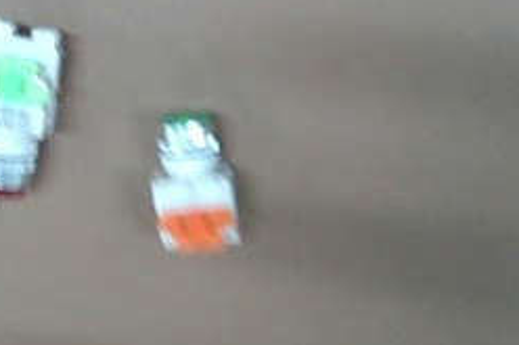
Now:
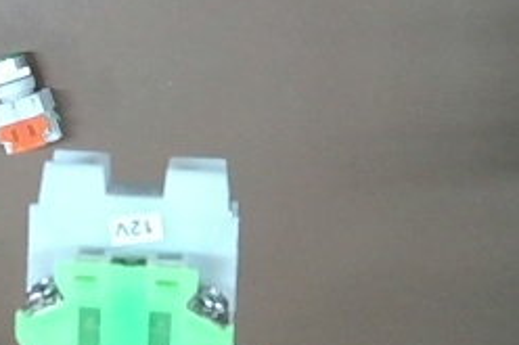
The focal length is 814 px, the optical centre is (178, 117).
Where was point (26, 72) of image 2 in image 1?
[212, 144]
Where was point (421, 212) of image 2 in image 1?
out of view
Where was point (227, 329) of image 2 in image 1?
moved
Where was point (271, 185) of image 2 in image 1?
[493, 338]
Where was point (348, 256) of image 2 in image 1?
out of view
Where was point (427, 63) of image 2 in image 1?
out of view
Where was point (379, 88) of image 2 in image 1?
out of view
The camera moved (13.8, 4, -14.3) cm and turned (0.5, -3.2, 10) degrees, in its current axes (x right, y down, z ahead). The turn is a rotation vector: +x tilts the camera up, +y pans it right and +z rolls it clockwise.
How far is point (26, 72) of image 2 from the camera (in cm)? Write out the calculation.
Same point in image 1: (212, 144)
Lens distortion: small
Without the rotation = (212, 144) rotated by (-0.5, 3.2, -10) degrees = (262, 141)
Disparity in x = 262 − 26 = 236 px
Pixels from centre = 262 − 178 = 84 px
Depth = (focal length × move right − pixels from centre × move ahead) / disparity = (814 × 13.8 − 84 × (-14.3)) / 236 = (11233.2 − (-1201.2)) / 236 = 12434.4 / 236 = 52.7 cm
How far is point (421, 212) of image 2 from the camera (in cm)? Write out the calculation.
Same point in image 1: out of view, so can't triangulate
Estimated depth ≈ 53.6 cm
